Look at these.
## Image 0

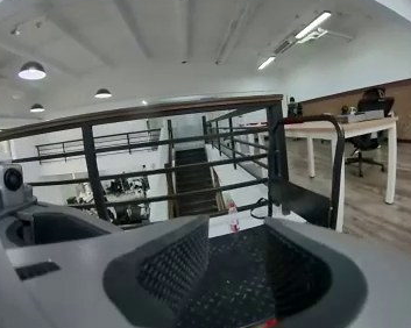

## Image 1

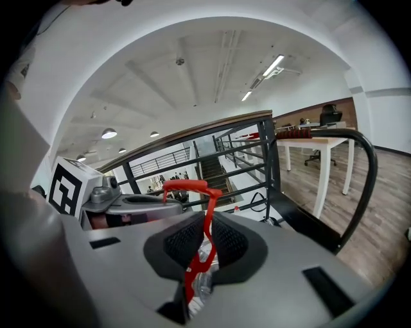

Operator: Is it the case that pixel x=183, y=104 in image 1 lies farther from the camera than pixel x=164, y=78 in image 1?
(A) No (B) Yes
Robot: B
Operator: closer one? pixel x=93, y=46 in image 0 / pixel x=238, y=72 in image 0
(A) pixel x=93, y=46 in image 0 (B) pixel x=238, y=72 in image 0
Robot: A
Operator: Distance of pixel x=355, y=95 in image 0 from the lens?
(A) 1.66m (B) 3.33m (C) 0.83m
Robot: B
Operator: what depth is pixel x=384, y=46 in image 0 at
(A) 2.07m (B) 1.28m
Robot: A
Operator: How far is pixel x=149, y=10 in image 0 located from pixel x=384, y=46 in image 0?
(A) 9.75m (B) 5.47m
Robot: B
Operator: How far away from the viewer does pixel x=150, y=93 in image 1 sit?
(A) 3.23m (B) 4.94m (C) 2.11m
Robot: A
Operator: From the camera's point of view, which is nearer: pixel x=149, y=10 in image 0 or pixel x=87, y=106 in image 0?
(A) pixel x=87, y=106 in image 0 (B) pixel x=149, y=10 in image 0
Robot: B
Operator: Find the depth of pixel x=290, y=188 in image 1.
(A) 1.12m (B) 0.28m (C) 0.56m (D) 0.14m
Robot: A
